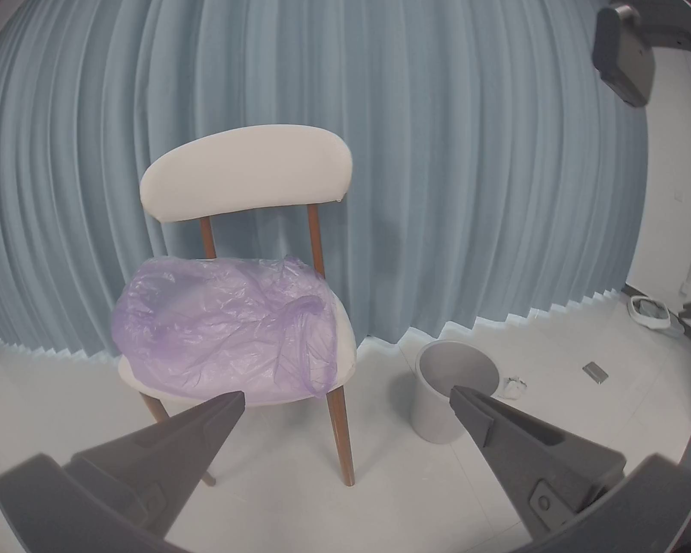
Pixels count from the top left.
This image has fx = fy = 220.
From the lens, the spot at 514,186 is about 731 mm away.
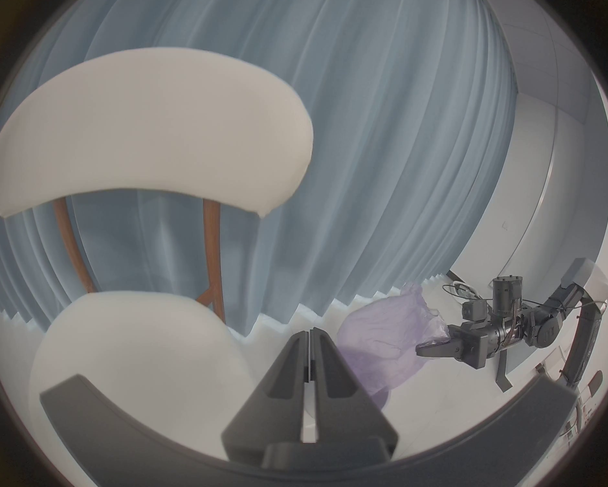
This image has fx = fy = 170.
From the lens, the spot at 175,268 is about 330 mm away.
